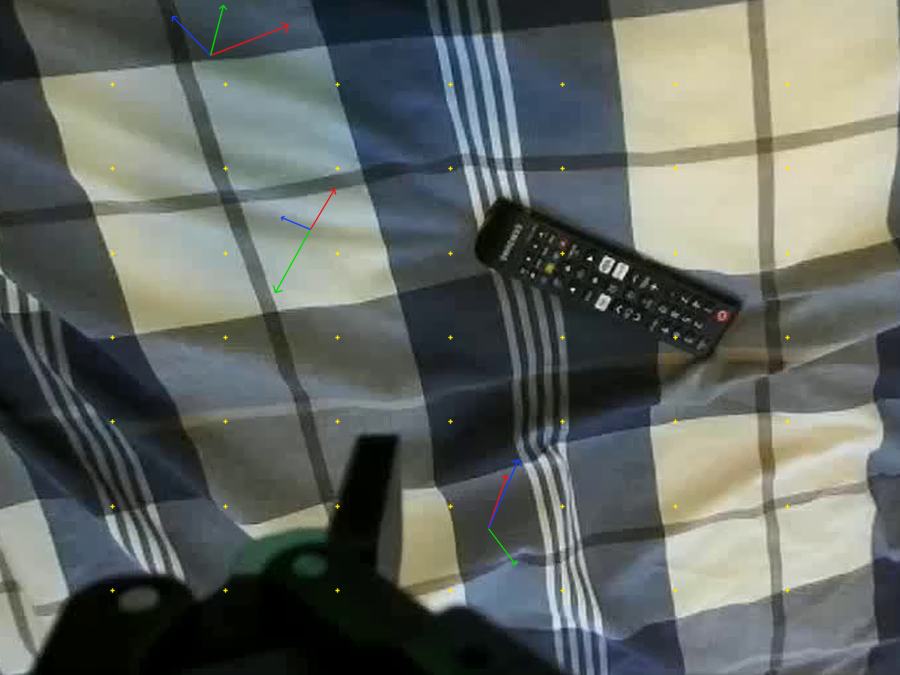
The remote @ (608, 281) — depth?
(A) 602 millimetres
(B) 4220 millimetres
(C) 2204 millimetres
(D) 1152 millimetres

(A) 602 millimetres

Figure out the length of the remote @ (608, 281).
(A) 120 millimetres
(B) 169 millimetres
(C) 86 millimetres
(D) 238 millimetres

(B) 169 millimetres

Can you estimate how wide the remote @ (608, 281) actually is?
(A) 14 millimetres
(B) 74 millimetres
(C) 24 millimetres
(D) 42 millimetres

(D) 42 millimetres

